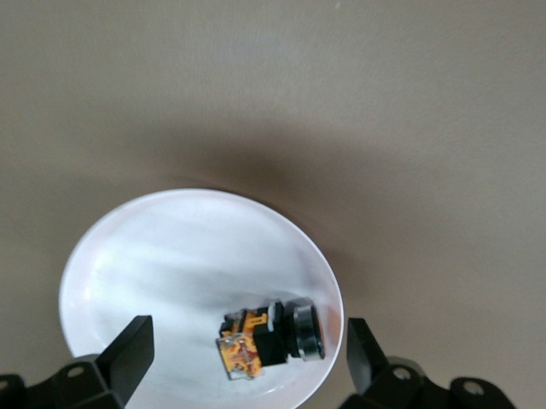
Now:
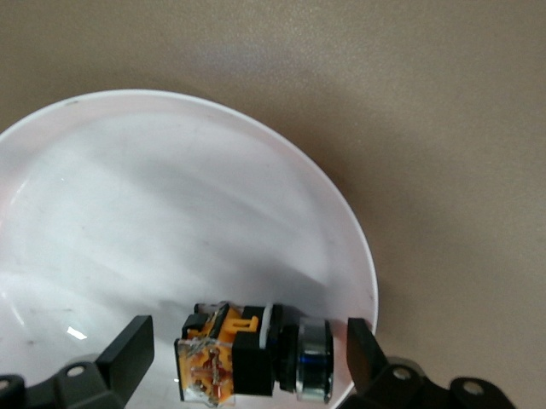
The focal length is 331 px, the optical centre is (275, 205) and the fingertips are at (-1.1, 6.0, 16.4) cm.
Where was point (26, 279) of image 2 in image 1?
[109, 324]
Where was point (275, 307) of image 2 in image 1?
[276, 304]
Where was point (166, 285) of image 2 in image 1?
[201, 307]
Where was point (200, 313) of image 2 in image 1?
[229, 320]
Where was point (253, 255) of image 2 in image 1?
[254, 274]
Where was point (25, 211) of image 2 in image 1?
[99, 280]
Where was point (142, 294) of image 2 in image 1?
[187, 317]
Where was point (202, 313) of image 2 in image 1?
[230, 320]
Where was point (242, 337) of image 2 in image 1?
[258, 328]
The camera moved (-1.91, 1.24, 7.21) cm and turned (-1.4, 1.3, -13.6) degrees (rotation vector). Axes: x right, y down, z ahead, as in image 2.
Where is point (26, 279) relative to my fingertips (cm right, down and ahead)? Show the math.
Match in image 1: (109, 324)
Lens distortion: small
With the camera's turn undone = (109, 324) rotated by (1.4, -1.3, 13.6) degrees = (78, 273)
Disparity in x = 78 - 26 = 52 px
Pixels from centre = 78 - 275 = -197 px
Depth = (focal length * move right - pixels from centre * move ahead) / disparity = (331 * (-1.91) - (-197) * 7.21) / 52 = (-632.21 - (-1420.37)) / 52 = 788.16 / 52 = 15.2 cm
Right of the camera = (x - centre x) * depth / focal length = (26 - 275) * 15.2 / 331 = -11.4 cm
Down from the camera = (y - centre y) * depth / focal length = (279 - 205) * 15.2 / 331 = 3.4 cm
Offset = (right, down, depth) - fingertips = (-11.4, 3.4, 15.2) - (-1.1, 6.0, 16.4) = (-10.3, -2.6, -1.2) cm
If I closed now, would that point be between the fingertips? no
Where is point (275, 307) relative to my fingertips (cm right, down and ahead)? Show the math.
Match in image 1: (276, 304)
Lens distortion: small
With the camera's turn undone = (276, 304) rotated by (1.4, -1.3, 13.6) degrees = (246, 292)
Disparity in x = 246 - 275 = -29 px
Pixels from centre = 246 - 275 = -29 px
Depth = (focal length * move right - pixels from centre * move ahead) / disparity = (331 * (-1.91) - (-29) * 7.21) / (-29) = (-632.21 - (-209.09)) / (-29) = -423.12 / (-29) = 14.6 cm
Right of the camera = (x - centre x) * depth / focal length = (275 - 275) * 14.6 / 331 = 0.0 cm
Down from the camera = (y - centre y) * depth / focal length = (307 - 205) * 14.6 / 331 = 4.5 cm
Offset = (right, down, depth) - fingertips = (0.0, 4.5, 14.6) - (-1.1, 6.0, 16.4) = (1.1, -1.5, -1.8) cm
If I closed now, would that point be between the fingertips? maybe
